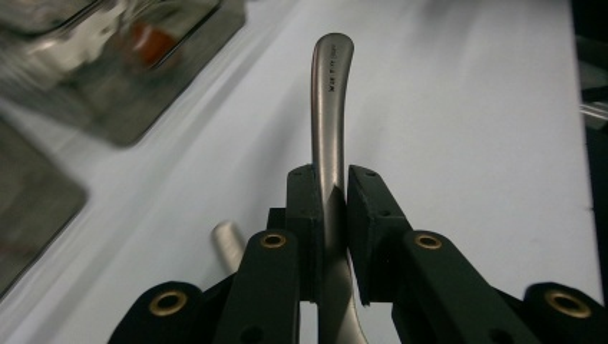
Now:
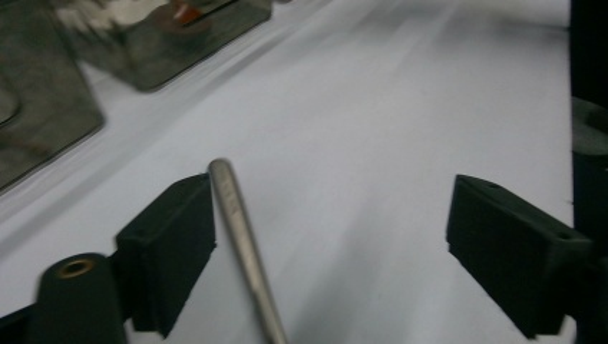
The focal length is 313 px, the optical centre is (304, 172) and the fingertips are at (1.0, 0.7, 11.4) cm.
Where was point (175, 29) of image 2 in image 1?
[142, 67]
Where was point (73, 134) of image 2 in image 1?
[58, 218]
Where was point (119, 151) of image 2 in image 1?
[112, 228]
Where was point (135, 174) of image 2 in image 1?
[136, 255]
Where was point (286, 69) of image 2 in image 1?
[275, 90]
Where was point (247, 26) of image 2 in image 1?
[223, 39]
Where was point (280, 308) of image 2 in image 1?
out of view
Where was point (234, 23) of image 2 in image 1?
[208, 40]
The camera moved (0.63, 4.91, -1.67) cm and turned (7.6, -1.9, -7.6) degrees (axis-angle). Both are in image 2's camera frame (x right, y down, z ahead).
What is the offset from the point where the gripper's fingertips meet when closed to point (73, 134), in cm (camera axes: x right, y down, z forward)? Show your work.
In image 1: (58, 218)
Lens distortion: small
Corrected for the turn = (58, 218) rotated by (-7.6, 1.9, 7.6) degrees = (63, 227)
Disparity in y = 227 - 134 = 93 px
Pixels from centre = 227 - 172 = 55 px
Depth = (focal length × move down - pixels from centre × move ahead) / disparity = (313 × 4.91 - 55 × (-1.67)) / 93 = (1536.83 - (-91.85)) / 93 = 1628.68 / 93 = 17.5 cm
Right of the camera ≈ -13.1 cm
Down from the camera ≈ -2.2 cm
Offset = (right, down, depth) - fingertips = (-13.1, -2.2, 17.5) - (1.0, 0.7, 11.4) = (-14.1, -2.9, 6.1) cm
Between the fingers? no
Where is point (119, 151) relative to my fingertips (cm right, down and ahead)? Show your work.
In image 1: (112, 228)
Lens distortion: small
Corrected for the turn = (112, 228) rotated by (-7.6, 1.9, 7.6) degrees = (113, 245)
Disparity in y = 245 - 151 = 94 px
Pixels from centre = 245 - 172 = 73 px
Depth = (focal length × move down - pixels from centre × move ahead) / disparity = (313 × 4.91 - 73 × (-1.67)) / 94 = (1536.83 - (-121.91)) / 94 = 1658.74 / 94 = 17.6 cm
Right of the camera = (x - centre x) × depth / focal length = (119 - 304) × 17.6 / 313 = -10.4 cm
Down from the camera = (y - centre y) × depth / focal length = (151 - 172) × 17.6 / 313 = -1.2 cm
Offset = (right, down, depth) - fingertips = (-10.4, -1.2, 17.6) - (1.0, 0.7, 11.4) = (-11.4, -1.9, 6.2) cm
Between the fingers? no
